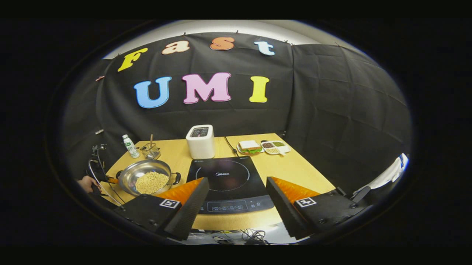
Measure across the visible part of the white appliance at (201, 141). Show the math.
Actual size: about 12.6 cm
Opposite edges: (187, 143), (214, 141)
Apparent size = sqrt((214 - 187)^2 + (143 - 141)^2) = 27 px
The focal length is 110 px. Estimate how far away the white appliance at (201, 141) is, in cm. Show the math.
Distance from the camera = focal length * actual size / apparent size = 110 * 12.6 / 27 = 51.3 cm
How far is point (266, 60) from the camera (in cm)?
64.8
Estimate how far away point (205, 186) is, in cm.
12.9
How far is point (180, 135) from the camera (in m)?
0.879
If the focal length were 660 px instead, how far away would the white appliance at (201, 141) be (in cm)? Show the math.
Distance from the camera = focal length * actual size / apparent size = 660 * 12.6 / 27 = 308.0 cm
